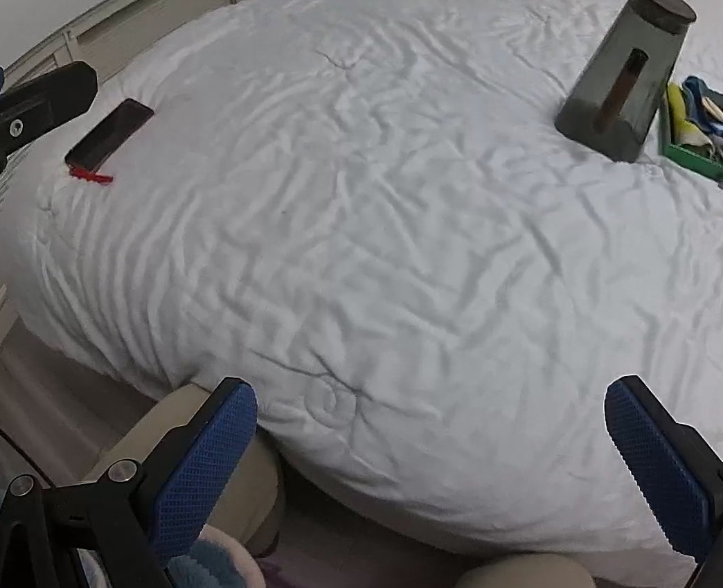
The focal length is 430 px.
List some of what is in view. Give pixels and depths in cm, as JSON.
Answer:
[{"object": "dark lid", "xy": [664, 2], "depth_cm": 30.0}]

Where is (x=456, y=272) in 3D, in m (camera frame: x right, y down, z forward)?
(0.084, -0.019, 0.378)

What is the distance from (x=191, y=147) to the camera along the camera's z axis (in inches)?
20.21

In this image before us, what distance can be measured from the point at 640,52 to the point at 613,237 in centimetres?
21.5

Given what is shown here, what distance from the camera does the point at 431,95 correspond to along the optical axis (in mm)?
542

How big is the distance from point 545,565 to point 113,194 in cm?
62.2

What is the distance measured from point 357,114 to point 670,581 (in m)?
0.664

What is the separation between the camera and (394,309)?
0.365 m

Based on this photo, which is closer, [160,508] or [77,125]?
[160,508]

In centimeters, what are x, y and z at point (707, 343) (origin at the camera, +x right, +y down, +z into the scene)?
(31.9, 5.5, 30.9)

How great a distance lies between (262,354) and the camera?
36.9cm

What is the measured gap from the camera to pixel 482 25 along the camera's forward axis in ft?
2.266

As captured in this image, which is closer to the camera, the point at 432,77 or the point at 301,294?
the point at 301,294

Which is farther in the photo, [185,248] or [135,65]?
[135,65]

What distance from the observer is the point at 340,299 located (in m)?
0.375

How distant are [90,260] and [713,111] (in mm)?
876

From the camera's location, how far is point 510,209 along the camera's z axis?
413 millimetres

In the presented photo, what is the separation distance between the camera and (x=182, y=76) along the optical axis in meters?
0.628
